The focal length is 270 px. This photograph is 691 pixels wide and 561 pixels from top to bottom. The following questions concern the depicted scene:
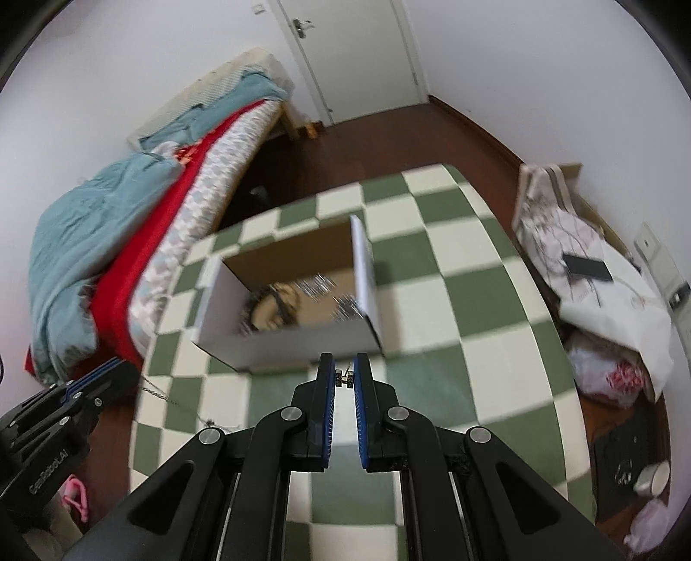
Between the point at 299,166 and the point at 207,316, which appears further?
the point at 299,166

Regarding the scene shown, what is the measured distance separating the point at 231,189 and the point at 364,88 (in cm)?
169.6

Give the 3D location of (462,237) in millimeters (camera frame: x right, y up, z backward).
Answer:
(147, 70, -303)

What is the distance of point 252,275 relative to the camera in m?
0.335

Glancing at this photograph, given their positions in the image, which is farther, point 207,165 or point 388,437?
point 207,165

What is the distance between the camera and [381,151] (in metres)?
1.411

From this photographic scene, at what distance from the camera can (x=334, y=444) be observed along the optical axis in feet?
0.699

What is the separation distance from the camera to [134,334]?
411 mm

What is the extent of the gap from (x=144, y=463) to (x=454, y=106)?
87.29 inches

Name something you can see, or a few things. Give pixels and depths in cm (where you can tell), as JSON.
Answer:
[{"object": "dark phone", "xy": [587, 268]}, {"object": "green-and-cream checkered table", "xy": [454, 302], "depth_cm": 25.8}, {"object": "open cardboard box", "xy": [225, 297], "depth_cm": 30.5}, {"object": "chain", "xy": [172, 398]}, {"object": "small clasp", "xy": [344, 380]}]

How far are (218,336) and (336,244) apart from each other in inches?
6.74

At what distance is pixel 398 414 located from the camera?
7.7cm

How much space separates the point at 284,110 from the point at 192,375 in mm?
2174

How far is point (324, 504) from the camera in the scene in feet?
0.592

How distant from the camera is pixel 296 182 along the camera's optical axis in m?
1.466

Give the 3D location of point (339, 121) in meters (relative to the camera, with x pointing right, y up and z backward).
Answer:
(-0.037, 1.487, -1.948)

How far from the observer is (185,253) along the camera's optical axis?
0.559 metres

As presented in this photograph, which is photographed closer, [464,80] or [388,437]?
[388,437]
